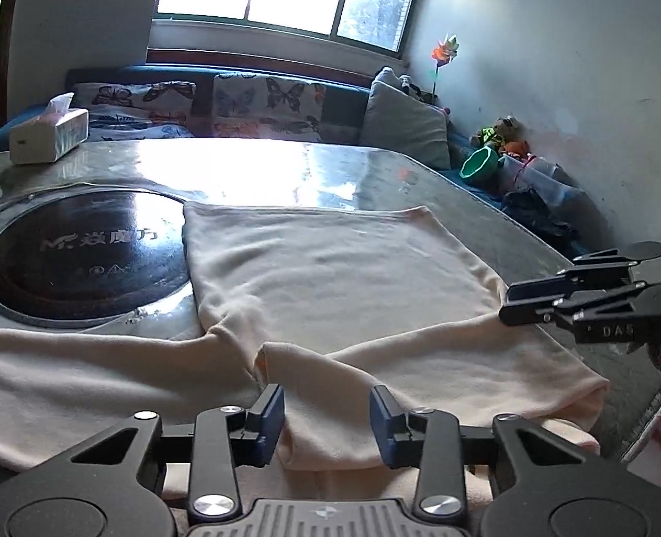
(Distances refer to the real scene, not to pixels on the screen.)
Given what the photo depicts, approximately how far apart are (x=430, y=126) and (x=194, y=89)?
1.420 metres

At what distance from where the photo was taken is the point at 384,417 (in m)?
0.112

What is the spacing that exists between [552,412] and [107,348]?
28.3 cm

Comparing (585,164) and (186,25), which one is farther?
(186,25)

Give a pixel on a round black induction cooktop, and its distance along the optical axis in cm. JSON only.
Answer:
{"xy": [80, 256], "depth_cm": 27.5}

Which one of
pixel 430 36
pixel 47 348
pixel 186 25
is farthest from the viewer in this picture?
pixel 430 36

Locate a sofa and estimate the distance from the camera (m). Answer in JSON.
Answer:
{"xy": [247, 104], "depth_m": 1.821}

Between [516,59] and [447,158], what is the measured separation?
2.838ft

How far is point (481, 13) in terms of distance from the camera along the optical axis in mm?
2208

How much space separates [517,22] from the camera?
1.970 metres

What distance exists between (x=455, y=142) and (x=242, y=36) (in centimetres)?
162.5

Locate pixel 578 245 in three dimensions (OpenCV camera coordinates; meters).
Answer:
(1.228, -0.136, 1.648)

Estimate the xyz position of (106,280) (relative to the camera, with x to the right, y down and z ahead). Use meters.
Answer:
(-0.168, 0.007, 0.258)

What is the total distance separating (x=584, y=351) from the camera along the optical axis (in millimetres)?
312

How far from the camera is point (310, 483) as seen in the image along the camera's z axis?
0.493ft

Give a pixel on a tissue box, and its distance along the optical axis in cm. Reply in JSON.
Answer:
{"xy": [48, 136], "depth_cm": 40.4}

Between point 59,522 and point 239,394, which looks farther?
point 239,394

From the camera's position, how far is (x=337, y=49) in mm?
2667

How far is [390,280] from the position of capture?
0.328 meters

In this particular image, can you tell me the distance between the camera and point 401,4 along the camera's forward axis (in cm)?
275.6
